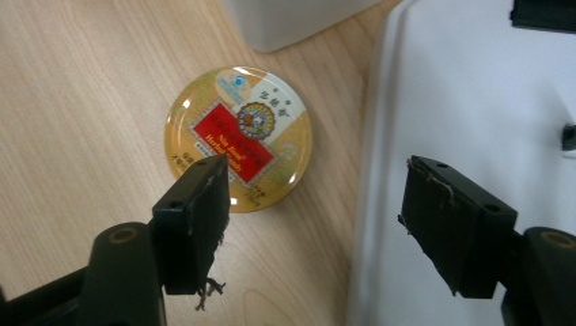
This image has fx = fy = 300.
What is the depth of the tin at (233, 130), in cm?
14.2
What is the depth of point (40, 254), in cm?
15.7
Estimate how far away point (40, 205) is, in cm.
15.8
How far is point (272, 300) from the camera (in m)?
0.161
